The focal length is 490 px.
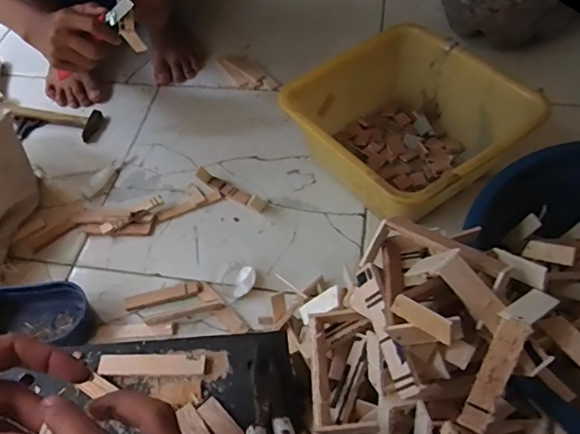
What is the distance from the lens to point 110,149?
80.5 cm

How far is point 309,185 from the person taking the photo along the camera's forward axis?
73.8cm

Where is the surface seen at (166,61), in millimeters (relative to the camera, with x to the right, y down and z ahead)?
(-229, -290, 897)

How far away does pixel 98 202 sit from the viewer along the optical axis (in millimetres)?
742

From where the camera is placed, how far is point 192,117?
84.0 centimetres

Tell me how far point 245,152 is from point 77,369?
0.537m

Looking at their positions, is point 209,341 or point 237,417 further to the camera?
point 209,341

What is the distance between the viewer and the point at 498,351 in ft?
1.147

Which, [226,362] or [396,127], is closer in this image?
[226,362]

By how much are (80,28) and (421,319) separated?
22.28 inches

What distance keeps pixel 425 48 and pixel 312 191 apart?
0.268m

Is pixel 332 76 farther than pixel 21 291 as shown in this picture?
Yes

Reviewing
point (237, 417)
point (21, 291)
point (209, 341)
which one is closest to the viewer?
point (237, 417)

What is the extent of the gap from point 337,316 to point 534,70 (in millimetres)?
611

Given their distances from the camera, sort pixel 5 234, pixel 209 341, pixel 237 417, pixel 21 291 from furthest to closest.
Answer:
pixel 5 234 > pixel 21 291 > pixel 209 341 > pixel 237 417

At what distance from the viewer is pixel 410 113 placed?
0.785 m

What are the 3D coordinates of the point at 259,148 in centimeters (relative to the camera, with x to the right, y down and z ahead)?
(-5.0, -11.1, 78.7)

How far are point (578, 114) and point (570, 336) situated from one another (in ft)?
1.898

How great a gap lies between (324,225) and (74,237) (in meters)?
0.366

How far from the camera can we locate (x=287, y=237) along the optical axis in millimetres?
682

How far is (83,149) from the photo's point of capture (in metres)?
0.806

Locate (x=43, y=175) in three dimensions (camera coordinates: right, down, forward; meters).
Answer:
(-0.409, -0.069, 0.788)

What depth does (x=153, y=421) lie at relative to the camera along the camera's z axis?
0.846ft
